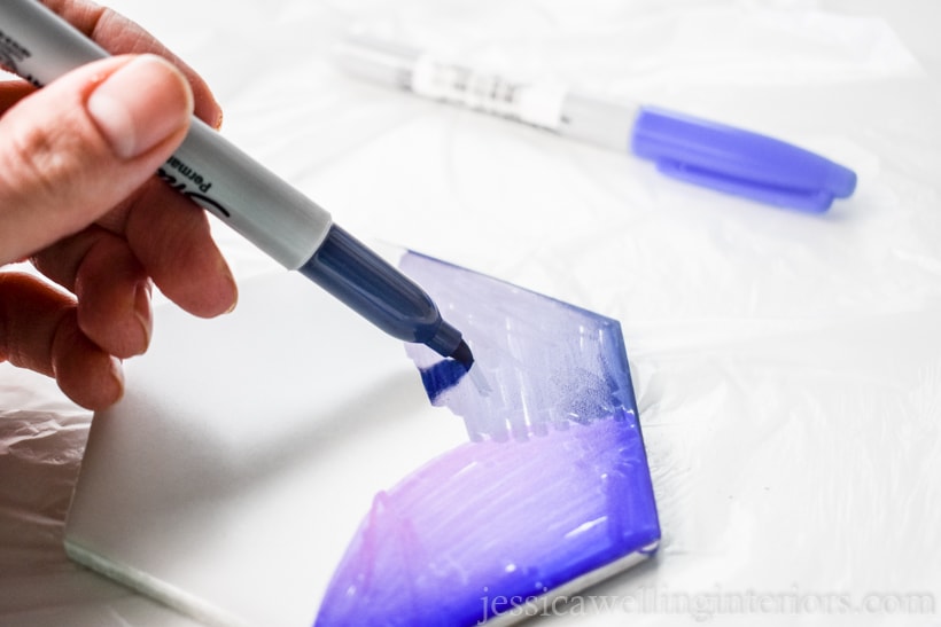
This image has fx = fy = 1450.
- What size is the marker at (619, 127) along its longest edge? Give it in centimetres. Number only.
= 13
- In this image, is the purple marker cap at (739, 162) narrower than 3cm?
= Yes.
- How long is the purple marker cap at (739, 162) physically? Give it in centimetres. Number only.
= 5
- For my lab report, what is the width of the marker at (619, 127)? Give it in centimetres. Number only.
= 1
